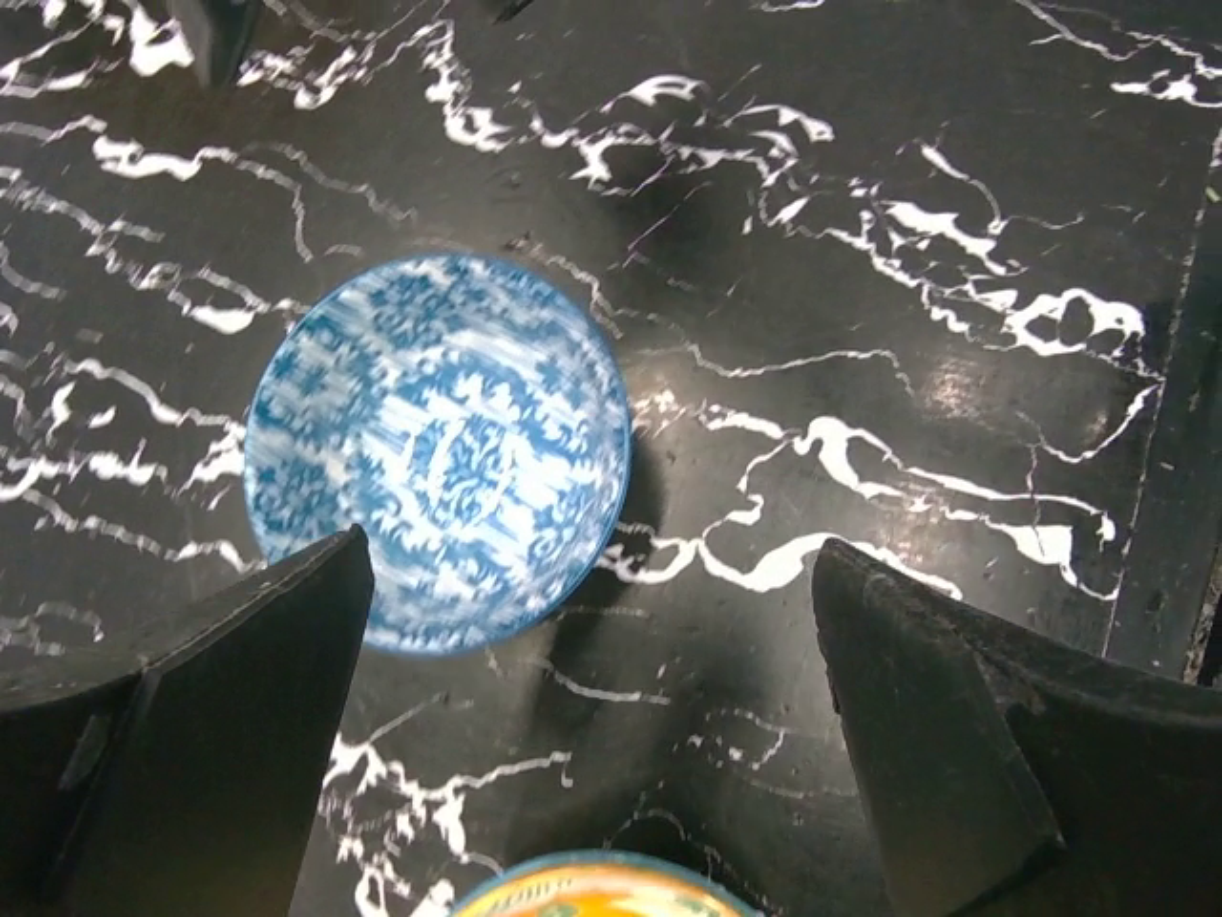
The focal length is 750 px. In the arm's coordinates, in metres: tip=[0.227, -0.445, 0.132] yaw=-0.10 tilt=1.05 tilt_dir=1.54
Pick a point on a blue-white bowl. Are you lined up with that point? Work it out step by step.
Blue-white bowl: pixel (440, 409)
Going straight down, the gripper lands at: (630, 575)
Offset right in the picture ≈ -0.066 m
Offset up in the picture ≈ 0.058 m
Picture right, in the arm's axes = (cos(yaw), sin(yaw)) = (cos(-0.10), sin(-0.10)) = (0.995, -0.100)
Picture up, in the arm's axes = (-sin(yaw), cos(yaw)) = (0.100, 0.995)
Move = offset right × picture right + offset up × picture up = -0.066 × (0.995, -0.100) + 0.058 × (0.100, 0.995) = (-0.060, 0.064) m
New position = tip + move = (0.227, -0.445) + (-0.060, 0.064) = (0.167, -0.381) m
Length of the move = √((-0.060)² + 0.064²) = 0.088 m
Lined up (within 0.02 m)? 0.088 ≥ 0.02, so no
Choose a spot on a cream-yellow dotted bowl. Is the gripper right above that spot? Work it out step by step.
Cream-yellow dotted bowl: pixel (587, 883)
Going straight down, the gripper lands at: (630, 575)
Offset right in the picture ≈ -0.006 m
Offset up in the picture ≈ -0.078 m
Picture right, in the arm's axes = (cos(yaw), sin(yaw)) = (cos(-0.10), sin(-0.10)) = (0.995, -0.100)
Picture up, in the arm's axes = (-sin(yaw), cos(yaw)) = (0.100, 0.995)
Move = offset right × picture right + offset up × picture up = -0.006 × (0.995, -0.100) + (-0.078) × (0.100, 0.995) = (-0.014, -0.077) m
New position = tip + move = (0.227, -0.445) + (-0.014, -0.077) = (0.213, -0.522) m
Length of the move = √((-0.014)² + (-0.077)²) = 0.078 m
Lined up (within 0.02 m)? 0.078 ≥ 0.02, so no
